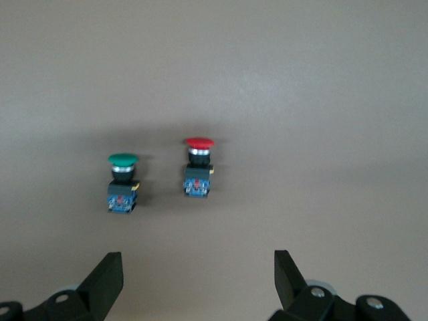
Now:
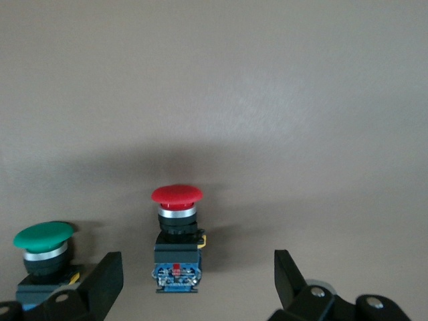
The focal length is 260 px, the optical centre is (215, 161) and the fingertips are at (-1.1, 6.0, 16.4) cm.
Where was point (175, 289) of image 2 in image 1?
[195, 195]
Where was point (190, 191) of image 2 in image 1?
[208, 140]
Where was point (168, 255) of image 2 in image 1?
[192, 174]
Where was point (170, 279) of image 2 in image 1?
[192, 188]
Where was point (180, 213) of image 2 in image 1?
[201, 152]
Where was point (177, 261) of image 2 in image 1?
[197, 178]
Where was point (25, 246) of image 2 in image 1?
[115, 162]
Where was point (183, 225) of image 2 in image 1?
[202, 158]
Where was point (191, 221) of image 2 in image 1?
[207, 157]
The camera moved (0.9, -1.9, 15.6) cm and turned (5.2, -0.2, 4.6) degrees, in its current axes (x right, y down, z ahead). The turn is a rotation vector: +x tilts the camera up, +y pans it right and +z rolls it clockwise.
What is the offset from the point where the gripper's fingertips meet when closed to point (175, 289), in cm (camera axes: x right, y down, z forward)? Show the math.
Match in image 1: (195, 195)
Lens distortion: small
Corrected for the turn = (195, 195) rotated by (-5.2, 0.2, -4.6) degrees = (199, 221)
Parallax in y = 221 − 289 = -68 px
Pixels from centre = 221 − 161 = 60 px
Depth = (focal length × move down − pixels from centre × move ahead) / parallax = (260 × (-1.9) − 60 × 15.6) / (-68) = (-494 − 936) / (-68) = -1430 / (-68) = 21.0 cm
Right of the camera = (x − centre x) × depth / focal length = (175 − 215) × 21.0 / 260 = -3.2 cm
Down from the camera = (y − centre y) × depth / focal length = (289 − 161) × 21.0 / 260 = 10.3 cm
Offset = (right, down, depth) − fingertips = (-3.2, 10.3, 21.0) − (-1.1, 6.0, 16.4) = (-2.1, 4.3, 4.6) cm
Would closing now pinch that exact spot? no
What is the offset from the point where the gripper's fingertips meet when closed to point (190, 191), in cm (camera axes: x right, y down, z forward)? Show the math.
Match in image 1: (208, 140)
Lens distortion: small
Corrected for the turn = (208, 140) rotated by (-5.2, 0.2, -4.6) degrees = (208, 164)
Parallax in y = 164 − 191 = -27 px
Pixels from centre = 164 − 161 = 3 px
Depth = (focal length × move down − pixels from centre × move ahead) / parallax = (260 × (-1.9) − 3 × 15.6) / (-27) = (-494 − 46.8) / (-27) = -540.8 / (-27) = 20.0 cm
Right of the camera = (x − centre x) × depth / focal length = (190 − 215) × 20.0 / 260 = -1.9 cm
Down from the camera = (y − centre y) × depth / focal length = (191 − 161) × 20.0 / 260 = 2.3 cm
Offset = (right, down, depth) − fingertips = (-1.9, 2.3, 20.0) − (-1.1, 6.0, 16.4) = (-0.8, -3.7, 3.6) cm
Would closing now pinch that exact spot? no
